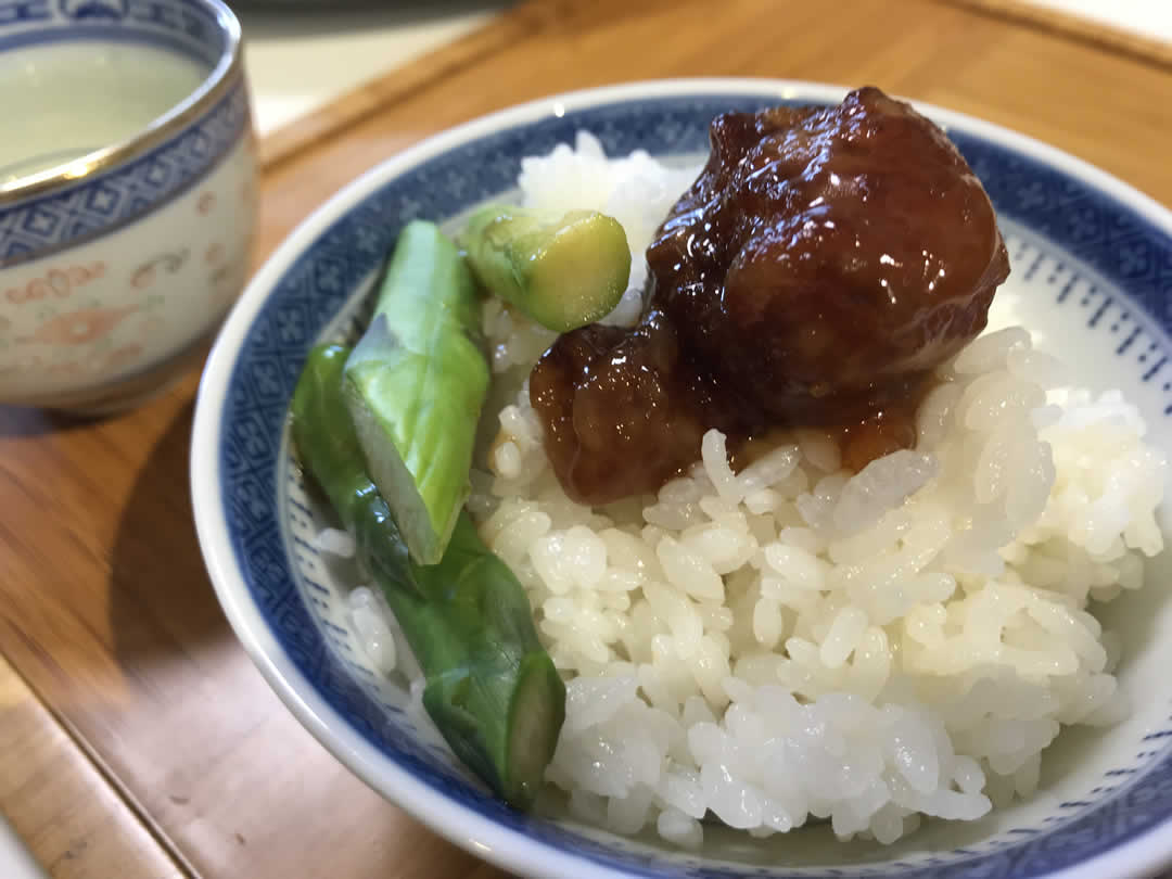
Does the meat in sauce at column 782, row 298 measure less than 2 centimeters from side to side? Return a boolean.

false

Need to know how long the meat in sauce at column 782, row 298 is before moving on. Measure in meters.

about 0.053 meters

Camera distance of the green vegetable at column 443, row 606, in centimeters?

about 14.0 centimeters

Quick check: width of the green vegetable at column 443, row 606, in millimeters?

about 13 millimeters

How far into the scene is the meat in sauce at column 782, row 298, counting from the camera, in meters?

about 0.131 meters

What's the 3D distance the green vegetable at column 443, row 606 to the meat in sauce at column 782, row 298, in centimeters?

about 4.8 centimeters

